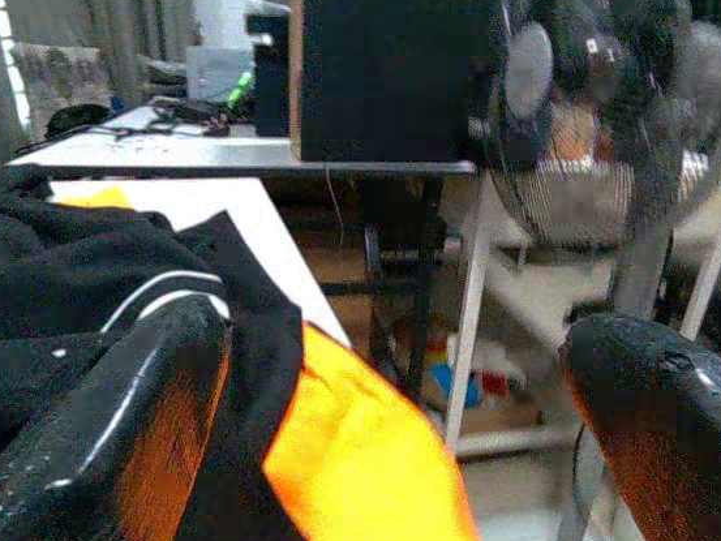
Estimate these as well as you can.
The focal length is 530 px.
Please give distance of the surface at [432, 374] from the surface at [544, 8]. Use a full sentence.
distance from the surface at [432, 374] to the surface at [544, 8] is roughly 84 cm
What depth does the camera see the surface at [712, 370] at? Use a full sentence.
From the viewpoint of this photo, the surface at [712, 370] is 7 cm away.
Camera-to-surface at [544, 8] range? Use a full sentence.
The estimated depth of the surface at [544, 8] from the camera is 61 cm.
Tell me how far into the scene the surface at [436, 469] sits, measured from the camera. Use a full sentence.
The surface at [436, 469] appears at a camera distance of 20 cm.
